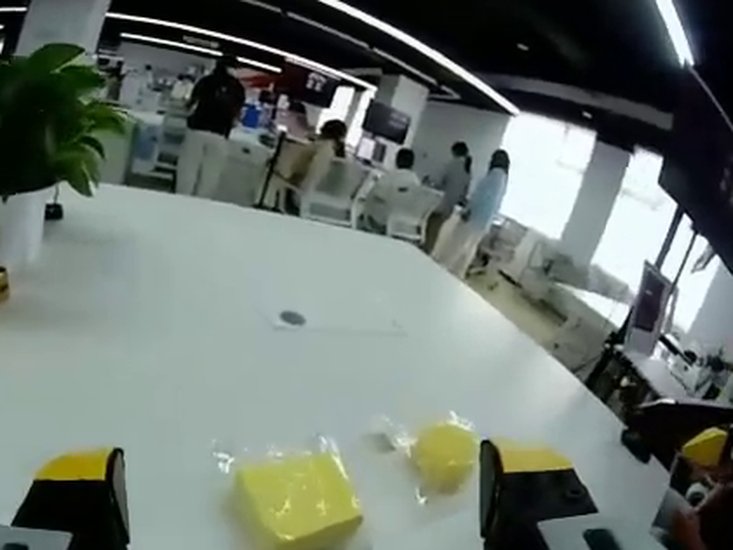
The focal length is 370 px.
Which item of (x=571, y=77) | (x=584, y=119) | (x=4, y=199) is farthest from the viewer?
(x=584, y=119)

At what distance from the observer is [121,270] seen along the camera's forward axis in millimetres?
481

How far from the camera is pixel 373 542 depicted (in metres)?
0.265

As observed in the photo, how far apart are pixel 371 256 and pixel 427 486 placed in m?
0.758

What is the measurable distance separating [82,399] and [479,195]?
3.795 meters

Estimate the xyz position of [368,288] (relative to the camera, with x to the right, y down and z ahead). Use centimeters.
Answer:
(0.4, 2.9, 81.8)

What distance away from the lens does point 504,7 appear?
2734 millimetres

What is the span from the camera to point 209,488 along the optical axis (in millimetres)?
252

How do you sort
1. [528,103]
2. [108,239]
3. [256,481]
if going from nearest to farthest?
[256,481] < [108,239] < [528,103]

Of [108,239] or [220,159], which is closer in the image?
[108,239]

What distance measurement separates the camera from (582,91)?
3668 millimetres

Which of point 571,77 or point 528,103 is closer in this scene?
point 571,77

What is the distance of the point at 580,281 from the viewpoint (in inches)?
173.11

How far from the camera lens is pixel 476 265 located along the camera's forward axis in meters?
4.926

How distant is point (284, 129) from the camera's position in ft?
10.666

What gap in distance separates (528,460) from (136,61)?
22.283ft

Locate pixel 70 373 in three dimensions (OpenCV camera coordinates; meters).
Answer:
(-0.295, 0.102, 0.275)

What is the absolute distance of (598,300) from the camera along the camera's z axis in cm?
248.8

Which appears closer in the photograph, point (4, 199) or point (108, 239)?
point (4, 199)

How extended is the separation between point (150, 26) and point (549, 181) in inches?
268.99

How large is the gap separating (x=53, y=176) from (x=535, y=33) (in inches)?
167.15

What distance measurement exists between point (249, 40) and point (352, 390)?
6726mm

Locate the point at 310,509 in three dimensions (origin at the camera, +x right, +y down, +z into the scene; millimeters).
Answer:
(-35, 177, 237)
